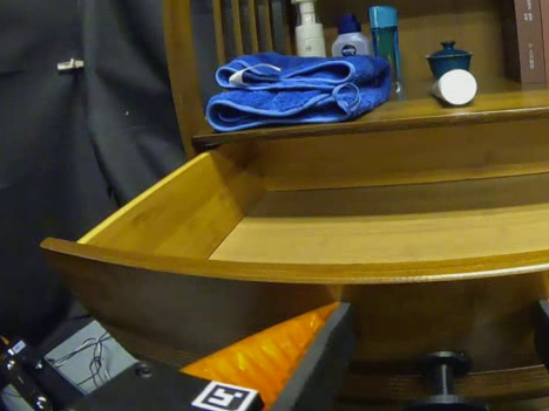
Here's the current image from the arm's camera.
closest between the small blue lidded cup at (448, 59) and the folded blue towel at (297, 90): The folded blue towel
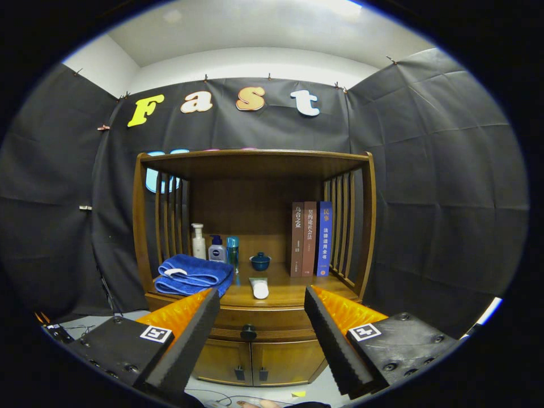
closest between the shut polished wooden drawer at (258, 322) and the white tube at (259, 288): The shut polished wooden drawer
